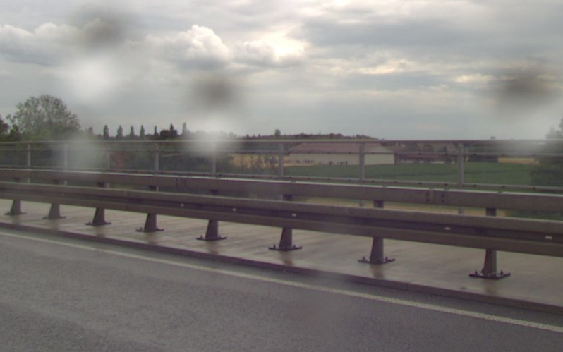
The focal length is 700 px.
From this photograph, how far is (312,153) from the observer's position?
12.5m

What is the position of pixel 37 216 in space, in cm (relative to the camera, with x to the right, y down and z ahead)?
(-438, 71, 1266)

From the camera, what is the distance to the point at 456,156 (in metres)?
10.7

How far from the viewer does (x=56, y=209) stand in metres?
14.2

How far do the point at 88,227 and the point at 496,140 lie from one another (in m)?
6.36

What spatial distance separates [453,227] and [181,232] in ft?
16.1

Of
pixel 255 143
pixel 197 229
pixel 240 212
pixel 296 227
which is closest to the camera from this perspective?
pixel 296 227

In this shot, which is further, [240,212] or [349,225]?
[240,212]

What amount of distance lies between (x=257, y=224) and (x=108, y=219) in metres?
4.17

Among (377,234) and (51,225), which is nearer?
(377,234)

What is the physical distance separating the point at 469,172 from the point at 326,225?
3590 millimetres

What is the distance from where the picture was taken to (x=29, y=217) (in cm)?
1264

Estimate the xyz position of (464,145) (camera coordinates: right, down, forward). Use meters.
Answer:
(2.75, -0.45, 10.59)

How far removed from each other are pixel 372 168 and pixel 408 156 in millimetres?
829

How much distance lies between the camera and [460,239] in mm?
6922

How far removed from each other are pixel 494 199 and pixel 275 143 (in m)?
6.48

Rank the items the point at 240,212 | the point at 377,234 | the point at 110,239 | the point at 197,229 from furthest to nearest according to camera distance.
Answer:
the point at 197,229 → the point at 110,239 → the point at 240,212 → the point at 377,234

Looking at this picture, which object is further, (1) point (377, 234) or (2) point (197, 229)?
(2) point (197, 229)

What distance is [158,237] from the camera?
10130 millimetres

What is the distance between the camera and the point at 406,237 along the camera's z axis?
7.31m

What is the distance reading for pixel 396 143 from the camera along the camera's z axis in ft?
37.3

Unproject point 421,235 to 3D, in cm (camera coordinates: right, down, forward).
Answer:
(140, 57, 713)

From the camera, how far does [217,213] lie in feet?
29.8
